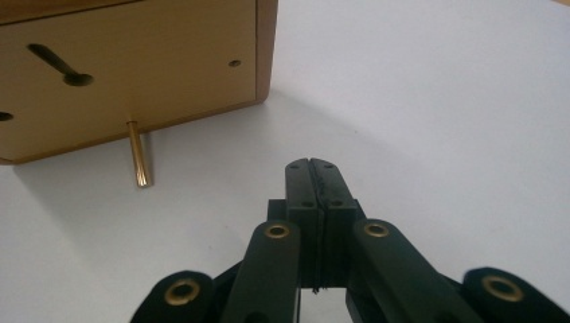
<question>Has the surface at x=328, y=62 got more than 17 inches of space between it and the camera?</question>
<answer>No</answer>
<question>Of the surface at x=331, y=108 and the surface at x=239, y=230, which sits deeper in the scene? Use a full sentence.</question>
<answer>Of the pair the surface at x=331, y=108 and the surface at x=239, y=230, the one farther out is the surface at x=331, y=108.</answer>
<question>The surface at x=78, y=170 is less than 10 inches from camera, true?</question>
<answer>Yes</answer>
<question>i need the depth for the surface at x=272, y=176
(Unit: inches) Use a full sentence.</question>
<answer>The camera's distance to the surface at x=272, y=176 comes out to 6.8 inches.</answer>
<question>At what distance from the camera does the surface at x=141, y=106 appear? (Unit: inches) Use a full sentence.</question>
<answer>In camera coordinates, the surface at x=141, y=106 has a depth of 6.5 inches.</answer>
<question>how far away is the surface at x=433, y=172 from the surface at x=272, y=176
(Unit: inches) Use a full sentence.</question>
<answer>The distance of the surface at x=272, y=176 from the surface at x=433, y=172 is about 3.8 inches.</answer>
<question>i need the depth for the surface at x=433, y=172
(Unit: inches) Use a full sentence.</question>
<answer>In camera coordinates, the surface at x=433, y=172 has a depth of 6.9 inches.</answer>
